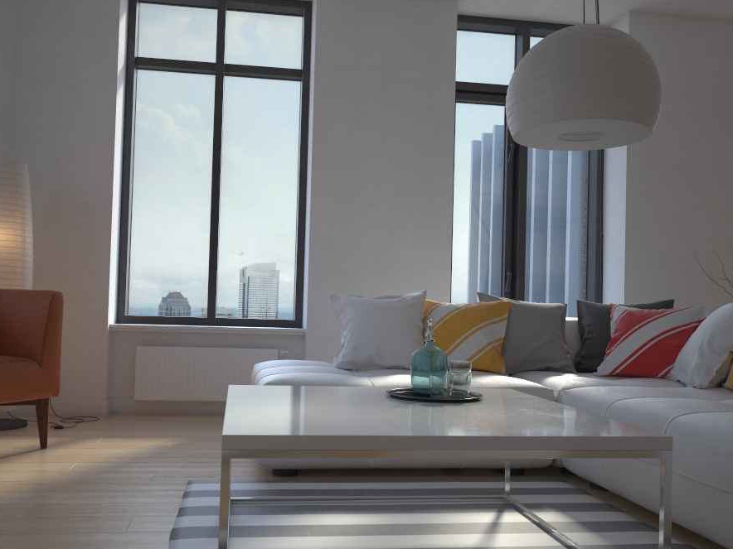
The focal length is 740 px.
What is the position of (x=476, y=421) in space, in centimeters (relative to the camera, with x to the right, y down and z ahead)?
(29, 39, 197)

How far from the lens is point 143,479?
304cm

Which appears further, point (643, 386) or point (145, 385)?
point (145, 385)

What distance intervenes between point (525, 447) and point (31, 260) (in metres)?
3.50

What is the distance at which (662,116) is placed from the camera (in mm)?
5493

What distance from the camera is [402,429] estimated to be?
1.79m

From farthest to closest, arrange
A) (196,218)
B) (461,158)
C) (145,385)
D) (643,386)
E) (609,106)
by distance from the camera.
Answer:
(461,158) > (196,218) > (145,385) > (643,386) > (609,106)

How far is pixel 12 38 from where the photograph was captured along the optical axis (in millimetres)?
4721

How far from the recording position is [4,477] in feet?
9.83

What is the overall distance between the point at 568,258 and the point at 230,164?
107 inches

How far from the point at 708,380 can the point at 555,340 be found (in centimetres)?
95

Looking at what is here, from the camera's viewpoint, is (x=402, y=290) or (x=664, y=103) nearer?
(x=402, y=290)

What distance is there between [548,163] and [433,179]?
118cm

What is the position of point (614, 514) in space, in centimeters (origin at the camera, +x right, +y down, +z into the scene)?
(91, 88, 270)

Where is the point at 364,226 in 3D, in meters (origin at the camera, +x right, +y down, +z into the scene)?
(-0.02, -0.33, 5.07)

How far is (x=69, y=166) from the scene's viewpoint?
475 centimetres

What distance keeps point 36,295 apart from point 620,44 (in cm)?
292

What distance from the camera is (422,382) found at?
2.54m

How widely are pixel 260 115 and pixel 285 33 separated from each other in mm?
650

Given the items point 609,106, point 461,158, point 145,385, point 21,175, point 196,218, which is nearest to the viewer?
point 609,106

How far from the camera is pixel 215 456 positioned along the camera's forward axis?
356 cm

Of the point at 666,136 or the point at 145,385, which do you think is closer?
the point at 145,385

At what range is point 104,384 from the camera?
473 cm
